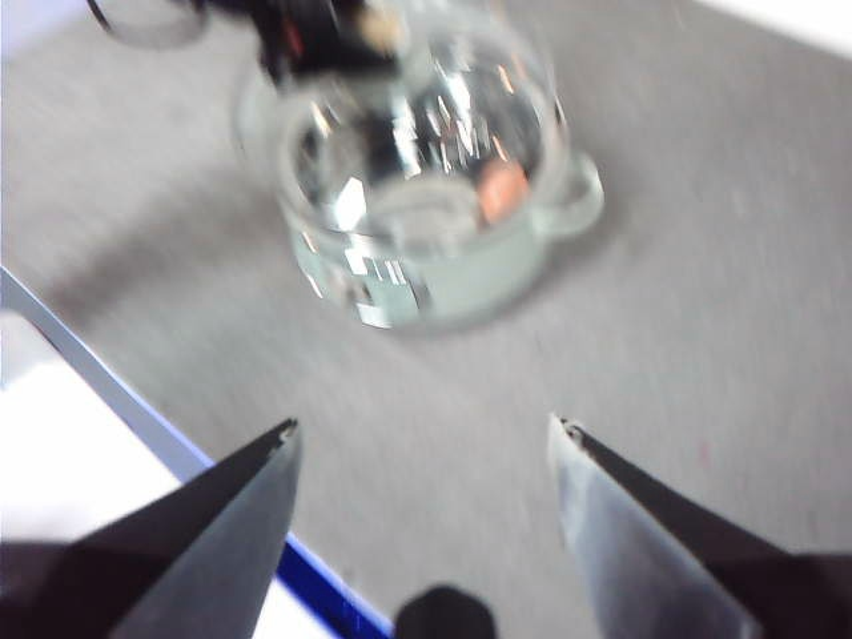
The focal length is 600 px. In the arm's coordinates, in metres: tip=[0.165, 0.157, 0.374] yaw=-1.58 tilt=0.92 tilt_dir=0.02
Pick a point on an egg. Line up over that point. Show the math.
Egg: at (502, 192)
Going straight down, the gripper lands at: (446, 594)
Gap right in the image ≈ 0.048 m
Gap up in the image ≈ 0.321 m
Image right, in the arm's axes = (cos(yaw), sin(yaw)) = (cos(-1.58), sin(-1.58)) = (-0.009, -1.000)
Image up, in the arm's axes = (-sin(yaw), cos(yaw)) = (1.000, -0.009)
Move = gap right · image right + gap up · image up = 0.048 · (-0.009, -1.000) + 0.321 · (1.000, -0.009) = (0.321, -0.051) m
New position = tip + move = (0.165, 0.157) + (0.321, -0.051) = (0.486, 0.106) m
Distance to move = √(0.321² + (-0.051)²) = 0.325 m
Lined up already (within 0.02 m)? 0.325 ≥ 0.02, so no
